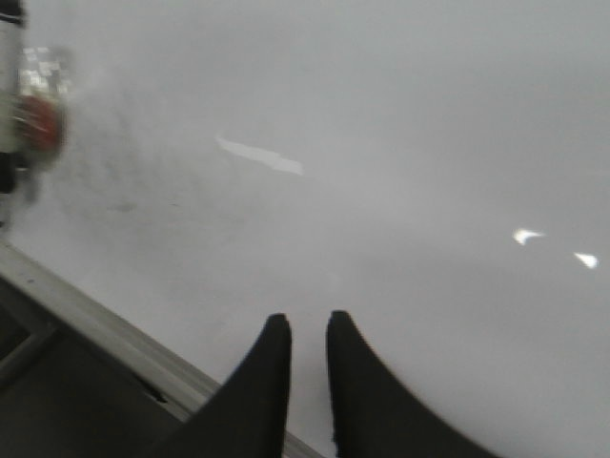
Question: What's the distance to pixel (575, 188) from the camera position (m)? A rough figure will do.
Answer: Looks like 0.15 meters.

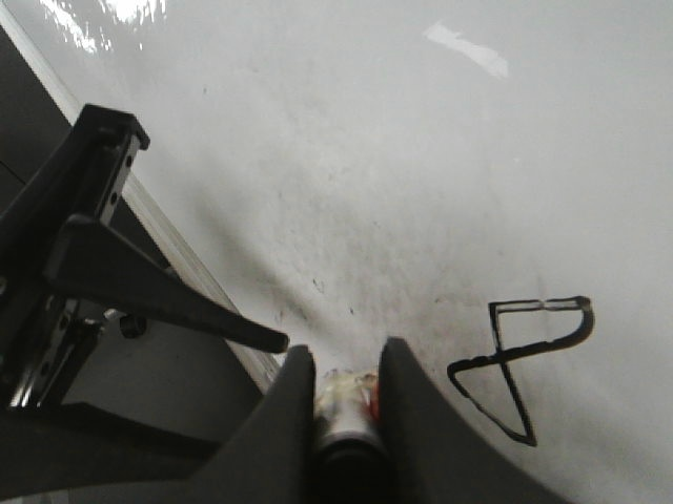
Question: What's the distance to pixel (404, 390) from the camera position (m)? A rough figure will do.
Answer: Looks like 0.09 meters.

